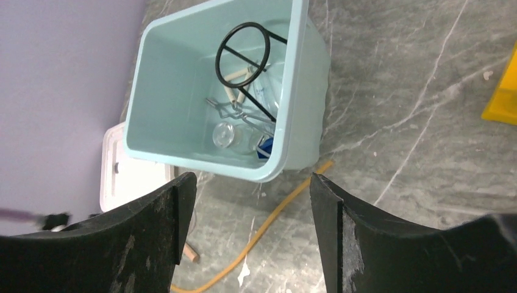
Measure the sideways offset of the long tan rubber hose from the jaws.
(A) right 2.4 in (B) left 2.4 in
(B) left 2.4 in
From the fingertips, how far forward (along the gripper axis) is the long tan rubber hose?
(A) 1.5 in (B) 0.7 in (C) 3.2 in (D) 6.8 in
(A) 1.5 in
